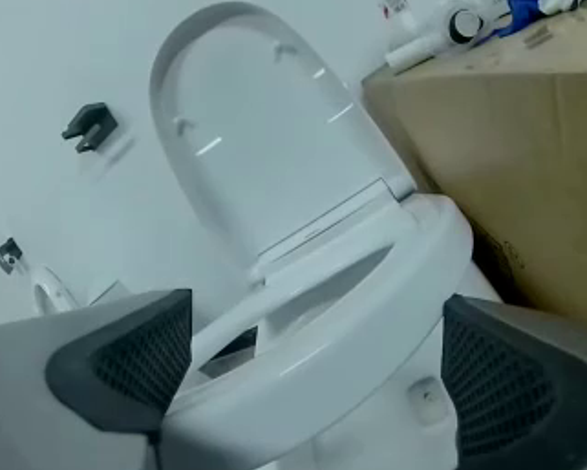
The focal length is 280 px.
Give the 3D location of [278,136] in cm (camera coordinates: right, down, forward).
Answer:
(-3.0, -18.7, 50.6)

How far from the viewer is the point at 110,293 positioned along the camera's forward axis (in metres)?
0.896

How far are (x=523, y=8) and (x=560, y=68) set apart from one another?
9.34 inches

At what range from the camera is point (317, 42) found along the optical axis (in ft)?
1.995

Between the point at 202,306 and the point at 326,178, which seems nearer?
the point at 326,178

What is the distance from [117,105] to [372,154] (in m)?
0.828

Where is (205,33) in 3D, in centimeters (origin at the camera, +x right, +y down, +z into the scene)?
(-18.9, -39.5, 45.4)

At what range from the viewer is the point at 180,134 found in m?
0.530

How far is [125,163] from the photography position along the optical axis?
872mm

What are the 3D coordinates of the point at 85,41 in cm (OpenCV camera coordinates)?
(-72.4, -59.5, 66.4)

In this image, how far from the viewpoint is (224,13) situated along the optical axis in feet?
1.390

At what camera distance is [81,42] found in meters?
0.668

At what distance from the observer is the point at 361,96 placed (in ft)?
2.154

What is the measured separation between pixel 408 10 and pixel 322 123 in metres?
0.342

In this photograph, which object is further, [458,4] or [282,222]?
[282,222]

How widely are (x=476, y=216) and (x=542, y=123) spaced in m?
0.229

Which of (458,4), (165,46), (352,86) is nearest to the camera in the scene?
(458,4)

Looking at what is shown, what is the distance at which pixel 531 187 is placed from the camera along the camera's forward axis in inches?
5.58

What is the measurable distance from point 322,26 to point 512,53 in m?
0.627

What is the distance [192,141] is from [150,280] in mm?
807

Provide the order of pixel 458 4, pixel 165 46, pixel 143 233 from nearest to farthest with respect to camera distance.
pixel 458 4 → pixel 165 46 → pixel 143 233

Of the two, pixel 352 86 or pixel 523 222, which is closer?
pixel 523 222

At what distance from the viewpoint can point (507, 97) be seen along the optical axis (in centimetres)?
11.5
